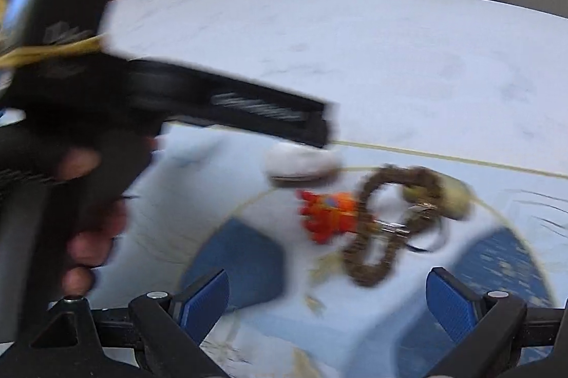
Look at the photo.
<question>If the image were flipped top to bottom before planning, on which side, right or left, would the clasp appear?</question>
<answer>Right</answer>
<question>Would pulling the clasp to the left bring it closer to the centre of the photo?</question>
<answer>Yes</answer>
